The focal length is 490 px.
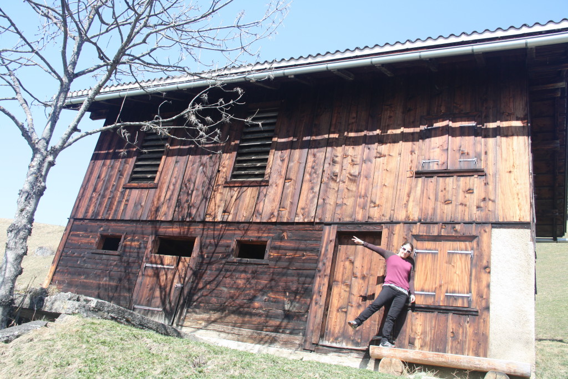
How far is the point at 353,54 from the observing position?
341 inches

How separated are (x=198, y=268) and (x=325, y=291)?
9.04 ft

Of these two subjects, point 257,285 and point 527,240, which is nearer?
point 527,240

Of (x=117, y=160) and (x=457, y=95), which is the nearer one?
(x=457, y=95)

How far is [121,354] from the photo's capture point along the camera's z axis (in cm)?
564

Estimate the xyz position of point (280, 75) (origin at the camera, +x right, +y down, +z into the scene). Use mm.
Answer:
(-69, -2183, 9352)

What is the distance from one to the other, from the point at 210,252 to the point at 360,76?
14.8 feet

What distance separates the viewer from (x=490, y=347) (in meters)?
6.66

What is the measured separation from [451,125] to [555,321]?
777cm

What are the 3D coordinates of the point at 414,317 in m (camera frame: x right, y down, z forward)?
(1.94, 1.90, 7.25)

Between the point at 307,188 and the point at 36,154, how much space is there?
4.62 m

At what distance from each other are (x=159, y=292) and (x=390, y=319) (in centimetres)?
476

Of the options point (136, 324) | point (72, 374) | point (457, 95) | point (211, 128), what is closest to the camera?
point (72, 374)

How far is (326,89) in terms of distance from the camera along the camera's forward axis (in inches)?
396

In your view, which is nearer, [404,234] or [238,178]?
[404,234]

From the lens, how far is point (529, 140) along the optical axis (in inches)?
307

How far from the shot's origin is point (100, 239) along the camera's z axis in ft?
36.1

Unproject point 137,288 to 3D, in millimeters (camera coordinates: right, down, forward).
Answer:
(-2963, 2007, 9898)

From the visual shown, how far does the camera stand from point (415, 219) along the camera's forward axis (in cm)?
793

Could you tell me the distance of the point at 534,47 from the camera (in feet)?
25.1

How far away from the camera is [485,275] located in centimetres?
710

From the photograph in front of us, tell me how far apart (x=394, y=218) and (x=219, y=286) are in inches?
138

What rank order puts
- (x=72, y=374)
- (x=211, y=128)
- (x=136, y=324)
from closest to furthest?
1. (x=72, y=374)
2. (x=136, y=324)
3. (x=211, y=128)
